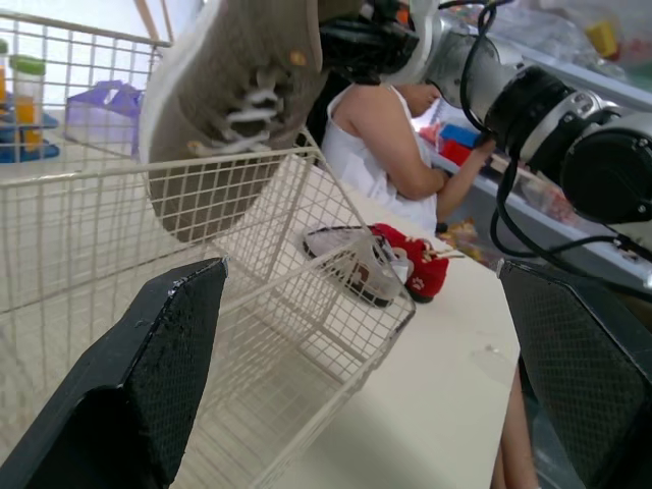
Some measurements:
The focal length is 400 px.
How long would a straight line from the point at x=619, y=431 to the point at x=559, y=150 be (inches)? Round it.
11 inches
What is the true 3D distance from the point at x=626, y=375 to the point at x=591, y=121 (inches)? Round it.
11 inches
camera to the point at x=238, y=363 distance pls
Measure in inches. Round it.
14 inches
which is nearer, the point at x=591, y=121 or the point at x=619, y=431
The point at x=619, y=431
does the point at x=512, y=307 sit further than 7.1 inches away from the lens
No
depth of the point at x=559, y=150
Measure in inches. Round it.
11 inches
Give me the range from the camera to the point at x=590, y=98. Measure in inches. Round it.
11 inches
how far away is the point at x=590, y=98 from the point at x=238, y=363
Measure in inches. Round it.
14 inches
